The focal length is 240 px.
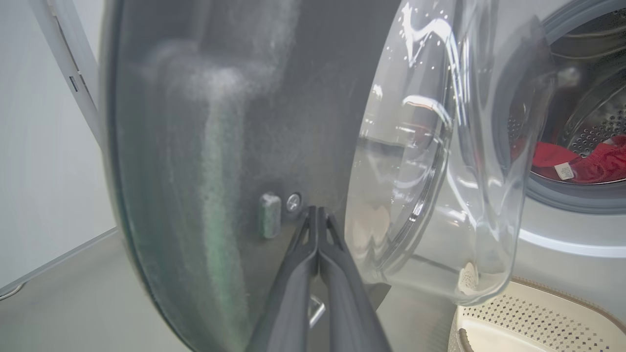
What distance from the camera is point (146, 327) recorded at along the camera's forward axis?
0.489 m

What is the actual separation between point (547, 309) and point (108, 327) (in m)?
0.863

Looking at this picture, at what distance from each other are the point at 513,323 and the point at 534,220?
0.725ft

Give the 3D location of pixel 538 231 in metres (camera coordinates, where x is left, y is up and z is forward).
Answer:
(-0.399, -0.103, 0.402)

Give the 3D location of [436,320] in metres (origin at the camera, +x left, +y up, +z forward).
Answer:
(-0.263, -0.311, 0.491)

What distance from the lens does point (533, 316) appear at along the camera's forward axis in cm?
42.5

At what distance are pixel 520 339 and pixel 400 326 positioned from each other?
0.230m

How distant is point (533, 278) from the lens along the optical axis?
42.7 centimetres

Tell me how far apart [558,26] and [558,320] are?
49.1 centimetres

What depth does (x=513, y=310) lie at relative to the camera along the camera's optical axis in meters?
0.440

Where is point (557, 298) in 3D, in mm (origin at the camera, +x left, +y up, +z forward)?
(-436, -223, 396)

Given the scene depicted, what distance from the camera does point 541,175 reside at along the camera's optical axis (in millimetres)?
402

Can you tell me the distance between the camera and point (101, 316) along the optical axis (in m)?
0.494

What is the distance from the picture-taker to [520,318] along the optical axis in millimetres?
442

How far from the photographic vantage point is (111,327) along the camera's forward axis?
18.96 inches

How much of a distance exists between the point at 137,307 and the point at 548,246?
2.732 feet

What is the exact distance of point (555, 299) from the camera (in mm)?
398

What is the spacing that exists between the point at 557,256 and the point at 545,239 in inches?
1.29
